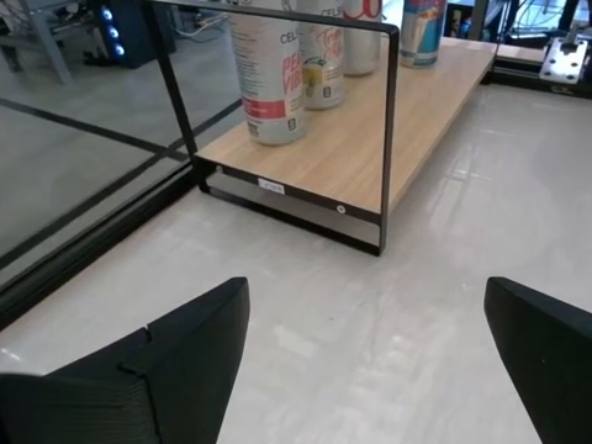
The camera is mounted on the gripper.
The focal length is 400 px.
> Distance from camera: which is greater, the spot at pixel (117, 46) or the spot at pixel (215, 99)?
the spot at pixel (117, 46)
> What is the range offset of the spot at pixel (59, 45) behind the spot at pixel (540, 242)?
approximately 2.97 m
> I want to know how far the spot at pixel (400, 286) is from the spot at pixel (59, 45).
approximately 3.85 m
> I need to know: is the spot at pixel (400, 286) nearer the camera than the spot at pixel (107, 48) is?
yes
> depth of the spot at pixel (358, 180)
approximately 0.34 m
